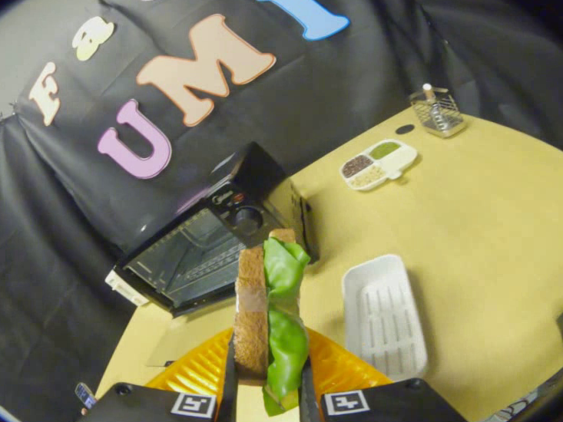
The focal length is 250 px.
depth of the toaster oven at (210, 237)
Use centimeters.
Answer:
61.8 centimeters, roughly.
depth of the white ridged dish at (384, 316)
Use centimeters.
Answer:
22.8 centimeters, roughly.
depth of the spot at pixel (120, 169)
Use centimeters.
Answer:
82.8 centimeters, roughly.
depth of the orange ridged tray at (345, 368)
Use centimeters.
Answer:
8.4 centimeters, roughly.
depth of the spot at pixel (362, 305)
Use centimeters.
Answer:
25.1 centimeters, roughly.
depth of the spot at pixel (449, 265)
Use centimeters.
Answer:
24.9 centimeters, roughly.
